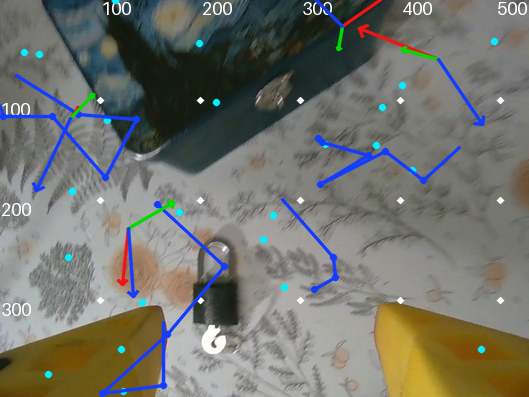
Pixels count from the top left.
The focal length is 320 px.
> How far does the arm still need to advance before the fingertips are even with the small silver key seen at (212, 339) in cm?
9.6
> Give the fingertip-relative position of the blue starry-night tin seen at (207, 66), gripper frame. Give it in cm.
left: 3.2, up: 6.3 and forward: 11.4
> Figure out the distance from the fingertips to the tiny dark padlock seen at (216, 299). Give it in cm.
13.5
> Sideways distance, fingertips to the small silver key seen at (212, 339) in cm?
left: 3.9
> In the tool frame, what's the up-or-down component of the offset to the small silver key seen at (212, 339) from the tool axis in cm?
down: 11.7
